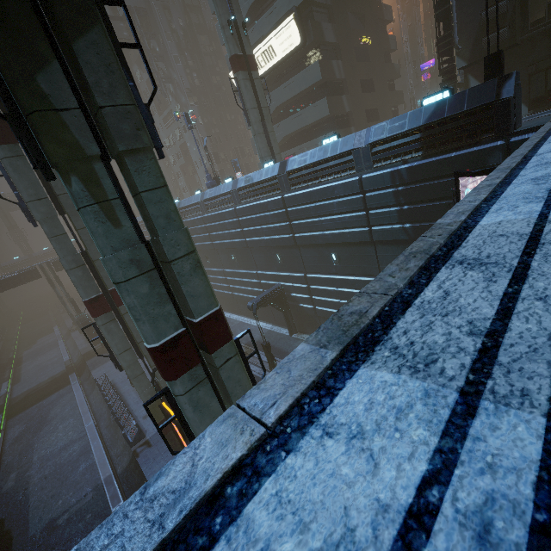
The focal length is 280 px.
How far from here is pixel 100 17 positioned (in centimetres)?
591

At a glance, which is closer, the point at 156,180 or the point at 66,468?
the point at 156,180

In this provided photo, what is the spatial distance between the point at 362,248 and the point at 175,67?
4593 centimetres

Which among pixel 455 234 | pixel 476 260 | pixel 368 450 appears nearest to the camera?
pixel 368 450

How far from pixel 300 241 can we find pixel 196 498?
62.3ft

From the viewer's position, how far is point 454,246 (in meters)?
2.51

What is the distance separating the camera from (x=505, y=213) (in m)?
2.81

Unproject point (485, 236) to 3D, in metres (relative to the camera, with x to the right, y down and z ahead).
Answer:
(1.89, -0.35, 2.47)

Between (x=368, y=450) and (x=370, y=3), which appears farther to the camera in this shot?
(x=370, y=3)

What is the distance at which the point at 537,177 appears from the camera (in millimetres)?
3660

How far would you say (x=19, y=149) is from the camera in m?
12.8

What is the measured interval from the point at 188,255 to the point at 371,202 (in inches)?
431

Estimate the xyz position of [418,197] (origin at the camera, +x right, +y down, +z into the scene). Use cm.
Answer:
(672, -365, 1291)

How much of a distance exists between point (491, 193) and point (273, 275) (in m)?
20.3

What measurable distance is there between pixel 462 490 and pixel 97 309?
58.2 feet

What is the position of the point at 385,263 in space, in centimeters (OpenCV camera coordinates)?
(634, -67, 1591)

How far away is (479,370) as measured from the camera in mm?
1190

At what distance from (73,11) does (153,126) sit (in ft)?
7.53

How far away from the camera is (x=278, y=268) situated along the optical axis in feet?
75.9

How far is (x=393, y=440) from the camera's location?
3.36 feet

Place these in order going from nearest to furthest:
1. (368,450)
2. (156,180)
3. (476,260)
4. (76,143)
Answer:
(368,450), (476,260), (76,143), (156,180)

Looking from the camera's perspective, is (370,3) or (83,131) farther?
(370,3)

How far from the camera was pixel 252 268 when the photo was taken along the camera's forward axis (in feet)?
85.0
